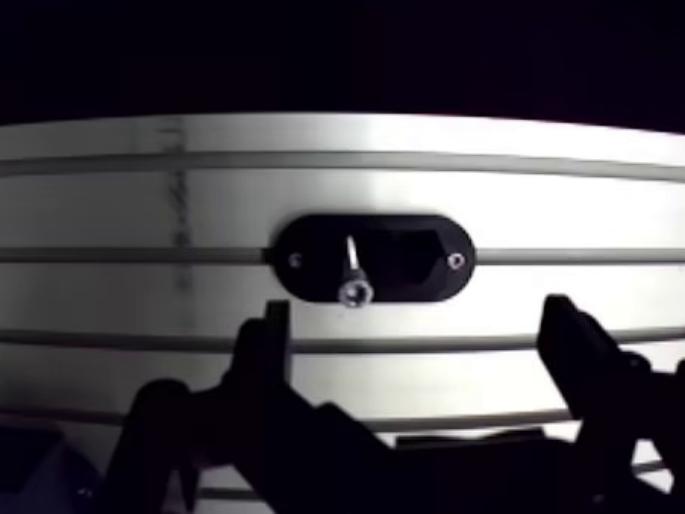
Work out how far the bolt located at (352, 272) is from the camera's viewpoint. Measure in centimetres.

I'd estimate 25.7 centimetres.

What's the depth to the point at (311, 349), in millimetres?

It's 319 millimetres away.

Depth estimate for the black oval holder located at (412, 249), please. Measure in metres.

The camera is 0.287 metres from the black oval holder located at (412, 249).

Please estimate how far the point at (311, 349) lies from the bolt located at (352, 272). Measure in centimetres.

My estimate is 7.8 centimetres.

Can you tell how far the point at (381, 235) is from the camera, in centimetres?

29.0 centimetres.

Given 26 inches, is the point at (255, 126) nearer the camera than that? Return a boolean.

true

